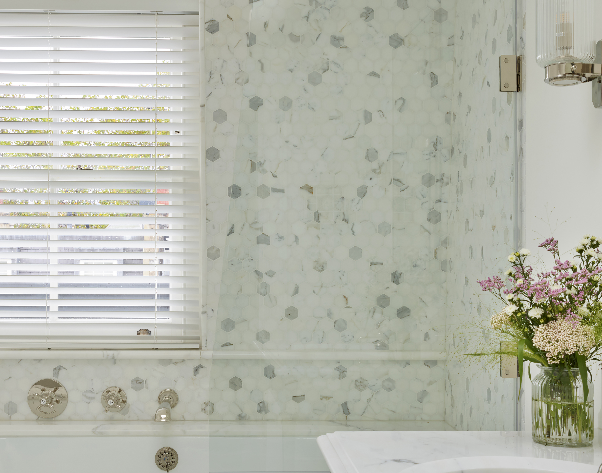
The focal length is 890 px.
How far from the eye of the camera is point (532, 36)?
7.88 feet

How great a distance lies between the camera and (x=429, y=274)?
7.69 feet

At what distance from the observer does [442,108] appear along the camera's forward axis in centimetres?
239

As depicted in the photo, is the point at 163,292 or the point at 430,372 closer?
the point at 430,372

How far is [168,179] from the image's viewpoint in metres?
3.46

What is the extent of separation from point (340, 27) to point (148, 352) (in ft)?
5.09

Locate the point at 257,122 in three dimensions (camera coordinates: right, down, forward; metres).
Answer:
(-0.11, -0.29, 2.38)

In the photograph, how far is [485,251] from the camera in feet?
7.92

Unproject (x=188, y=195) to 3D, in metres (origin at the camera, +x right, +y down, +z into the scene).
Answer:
(-0.43, -0.15, 3.47)

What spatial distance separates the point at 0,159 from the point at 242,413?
1.66 m

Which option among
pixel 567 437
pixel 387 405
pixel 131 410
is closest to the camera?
pixel 567 437

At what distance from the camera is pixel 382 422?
2.32 m

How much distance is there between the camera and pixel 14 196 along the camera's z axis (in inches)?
136

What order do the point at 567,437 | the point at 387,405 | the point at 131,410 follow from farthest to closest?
the point at 131,410 → the point at 387,405 → the point at 567,437

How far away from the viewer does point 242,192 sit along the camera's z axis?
2369 mm

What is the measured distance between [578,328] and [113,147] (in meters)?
2.30

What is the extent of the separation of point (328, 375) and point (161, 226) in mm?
1351

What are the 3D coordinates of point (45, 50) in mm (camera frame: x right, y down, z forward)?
(-976, -700, 3503)

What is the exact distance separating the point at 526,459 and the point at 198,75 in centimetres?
243

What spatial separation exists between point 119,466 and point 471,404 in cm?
144

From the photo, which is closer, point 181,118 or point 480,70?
point 480,70

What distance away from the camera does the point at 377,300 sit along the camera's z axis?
233cm

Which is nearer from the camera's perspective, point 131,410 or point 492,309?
point 492,309
